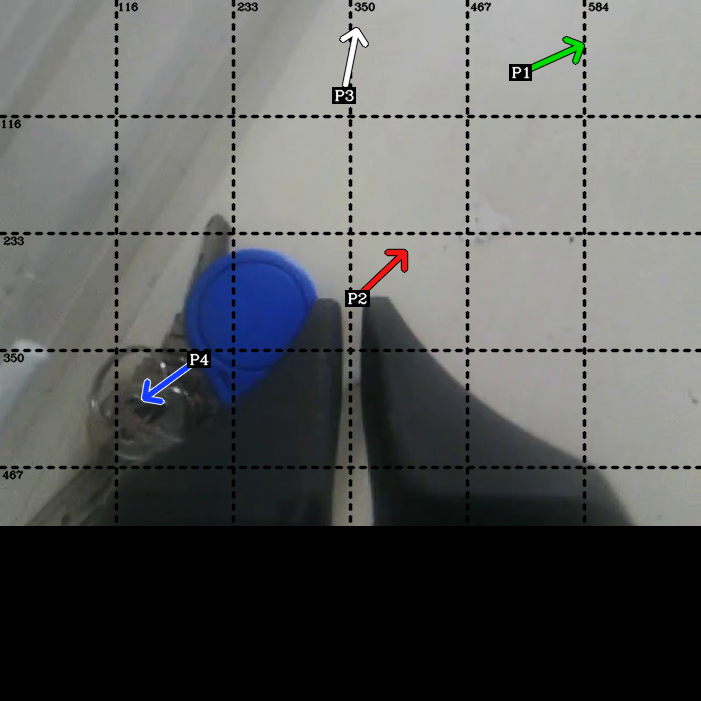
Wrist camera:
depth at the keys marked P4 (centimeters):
13
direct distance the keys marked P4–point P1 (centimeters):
14
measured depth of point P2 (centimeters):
13
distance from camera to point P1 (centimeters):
14
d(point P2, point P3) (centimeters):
6
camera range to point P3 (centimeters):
15
